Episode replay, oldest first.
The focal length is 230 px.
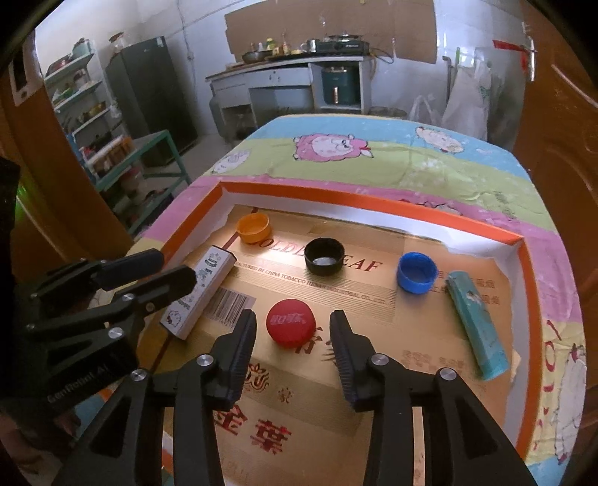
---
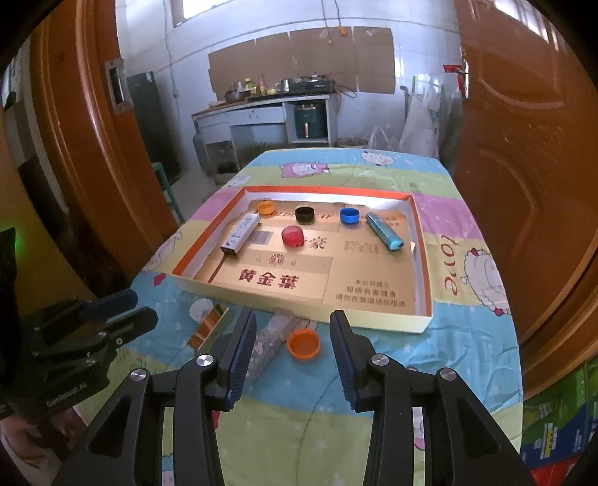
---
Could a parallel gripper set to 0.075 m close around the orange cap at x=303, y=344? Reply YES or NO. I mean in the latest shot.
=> YES.
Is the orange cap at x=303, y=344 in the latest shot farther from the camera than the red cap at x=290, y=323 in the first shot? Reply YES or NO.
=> YES.
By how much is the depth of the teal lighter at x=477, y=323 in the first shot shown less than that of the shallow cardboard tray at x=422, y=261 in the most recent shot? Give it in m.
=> 0.130 m.
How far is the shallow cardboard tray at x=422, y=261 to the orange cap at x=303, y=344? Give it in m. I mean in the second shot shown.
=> Approx. 0.161 m.
